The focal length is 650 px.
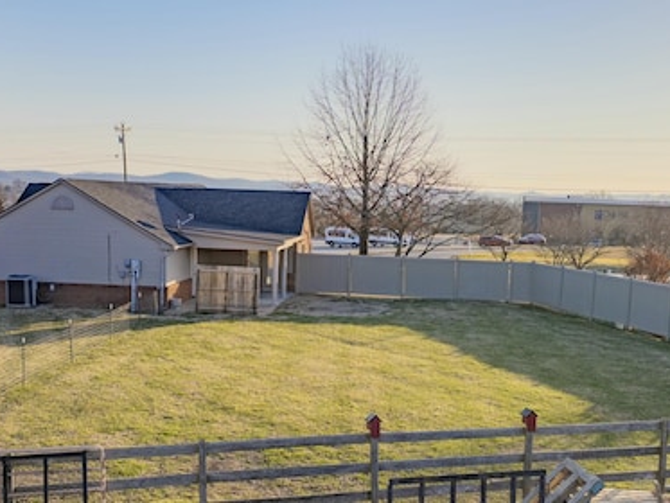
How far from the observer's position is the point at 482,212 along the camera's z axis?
3951 centimetres

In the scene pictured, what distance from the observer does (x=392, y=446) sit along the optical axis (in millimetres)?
10017

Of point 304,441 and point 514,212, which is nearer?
point 304,441

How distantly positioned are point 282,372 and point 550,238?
23420 mm

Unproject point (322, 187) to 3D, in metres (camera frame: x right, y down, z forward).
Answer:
(-0.66, -3.15, 32.01)

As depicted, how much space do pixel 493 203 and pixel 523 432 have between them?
119 ft

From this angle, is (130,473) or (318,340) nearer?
(130,473)

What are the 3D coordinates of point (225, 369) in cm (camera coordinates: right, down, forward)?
(-240, 256, 1397)

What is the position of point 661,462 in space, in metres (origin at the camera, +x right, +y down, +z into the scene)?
(3.82, 2.48, 7.87)

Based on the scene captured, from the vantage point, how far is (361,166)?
31.4 m

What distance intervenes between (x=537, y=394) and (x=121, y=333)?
10687 millimetres

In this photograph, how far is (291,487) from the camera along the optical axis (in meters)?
8.08

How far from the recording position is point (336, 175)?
3174cm

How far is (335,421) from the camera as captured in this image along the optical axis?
1080cm

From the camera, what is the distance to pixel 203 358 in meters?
14.8

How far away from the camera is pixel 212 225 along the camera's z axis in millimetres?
26473

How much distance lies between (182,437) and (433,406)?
15.2 feet

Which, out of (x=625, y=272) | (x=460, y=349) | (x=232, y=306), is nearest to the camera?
(x=460, y=349)

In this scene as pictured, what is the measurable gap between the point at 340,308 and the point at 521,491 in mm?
16008

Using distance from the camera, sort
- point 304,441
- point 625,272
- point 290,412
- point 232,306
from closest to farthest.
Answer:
1. point 304,441
2. point 290,412
3. point 232,306
4. point 625,272

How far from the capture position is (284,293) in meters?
26.3

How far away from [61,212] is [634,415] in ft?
57.8

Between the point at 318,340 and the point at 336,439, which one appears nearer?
the point at 336,439
